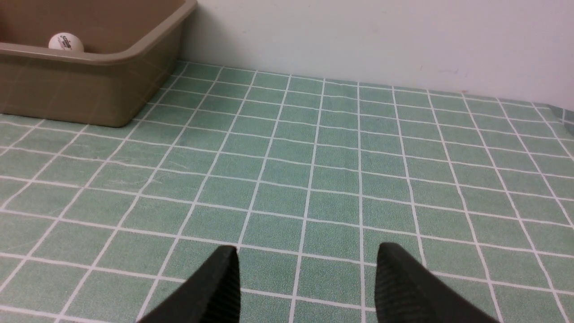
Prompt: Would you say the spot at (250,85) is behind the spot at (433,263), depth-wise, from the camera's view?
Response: Yep.

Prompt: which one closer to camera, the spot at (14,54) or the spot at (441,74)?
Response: The spot at (14,54).

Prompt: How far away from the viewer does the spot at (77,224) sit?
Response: 0.324 m.

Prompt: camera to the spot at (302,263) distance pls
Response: 0.313 m.

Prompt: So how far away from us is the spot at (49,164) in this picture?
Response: 0.379 m.

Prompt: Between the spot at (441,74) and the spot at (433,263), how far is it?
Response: 0.343 m.

